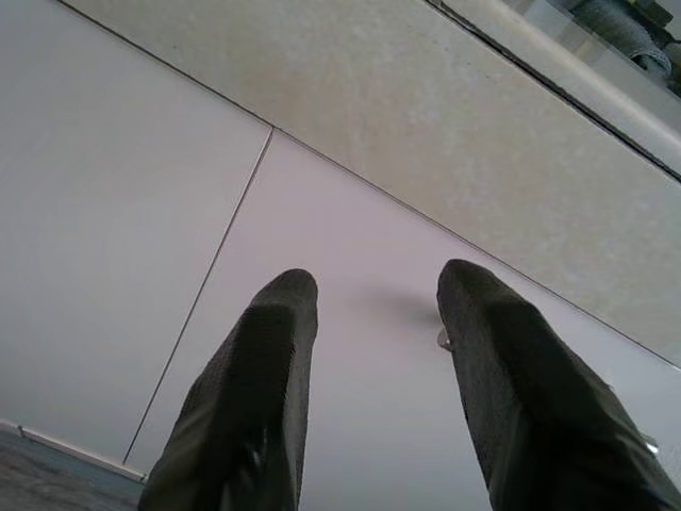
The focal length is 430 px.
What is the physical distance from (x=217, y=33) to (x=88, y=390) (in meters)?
0.43

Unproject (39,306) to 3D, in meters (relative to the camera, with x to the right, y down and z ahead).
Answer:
(-0.255, 0.047, 0.364)

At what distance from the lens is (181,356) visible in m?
0.37

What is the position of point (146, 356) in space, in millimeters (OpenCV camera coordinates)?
(-172, 93, 381)

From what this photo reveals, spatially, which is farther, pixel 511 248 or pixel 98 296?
pixel 98 296

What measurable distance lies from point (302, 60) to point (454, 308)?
128 mm

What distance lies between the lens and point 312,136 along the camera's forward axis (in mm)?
198

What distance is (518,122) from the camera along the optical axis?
171 millimetres

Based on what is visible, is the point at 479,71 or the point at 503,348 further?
the point at 479,71

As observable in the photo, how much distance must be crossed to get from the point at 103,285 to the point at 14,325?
0.15m

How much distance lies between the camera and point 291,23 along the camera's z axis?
6.48 inches

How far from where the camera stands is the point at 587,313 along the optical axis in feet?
0.79

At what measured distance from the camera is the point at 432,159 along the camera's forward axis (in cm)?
19.1

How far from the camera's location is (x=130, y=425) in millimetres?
501

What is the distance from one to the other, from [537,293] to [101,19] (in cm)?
25.1

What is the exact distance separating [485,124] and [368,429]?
0.948 ft

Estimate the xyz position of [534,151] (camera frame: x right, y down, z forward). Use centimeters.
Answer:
(8.1, -4.1, 17.8)

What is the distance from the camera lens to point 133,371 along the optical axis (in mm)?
407

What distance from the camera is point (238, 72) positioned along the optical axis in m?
0.18

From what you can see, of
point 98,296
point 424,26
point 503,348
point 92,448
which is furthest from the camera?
point 92,448

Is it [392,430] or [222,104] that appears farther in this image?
[392,430]

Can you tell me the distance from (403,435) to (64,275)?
0.30 metres

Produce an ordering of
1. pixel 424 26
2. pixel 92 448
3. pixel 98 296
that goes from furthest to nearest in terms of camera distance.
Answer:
pixel 92 448
pixel 98 296
pixel 424 26
